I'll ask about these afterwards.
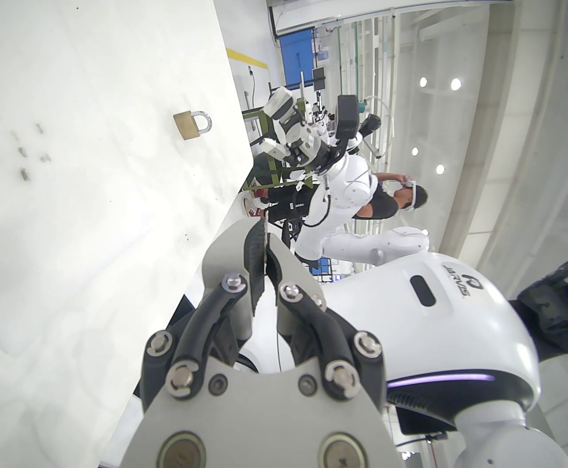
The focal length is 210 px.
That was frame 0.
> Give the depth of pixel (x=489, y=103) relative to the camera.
2.92 metres.
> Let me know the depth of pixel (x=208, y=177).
0.48 metres.
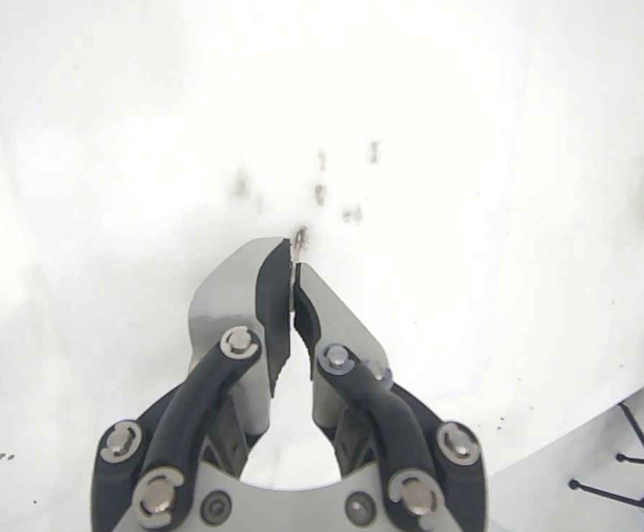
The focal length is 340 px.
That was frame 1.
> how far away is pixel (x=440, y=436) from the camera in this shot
0.08 metres.
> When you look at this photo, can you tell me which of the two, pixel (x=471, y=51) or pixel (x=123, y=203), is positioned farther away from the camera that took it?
Pixel (x=471, y=51).
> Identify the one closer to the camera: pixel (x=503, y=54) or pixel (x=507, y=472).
Pixel (x=503, y=54).
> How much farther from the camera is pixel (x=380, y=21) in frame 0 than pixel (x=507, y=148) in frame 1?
3.82 metres.
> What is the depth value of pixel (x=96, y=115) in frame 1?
0.10 metres.
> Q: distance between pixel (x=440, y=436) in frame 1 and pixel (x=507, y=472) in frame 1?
2.10 metres.
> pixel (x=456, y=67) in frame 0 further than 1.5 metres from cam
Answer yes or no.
Yes.
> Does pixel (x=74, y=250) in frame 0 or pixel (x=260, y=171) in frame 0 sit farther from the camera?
Pixel (x=260, y=171) in frame 0.
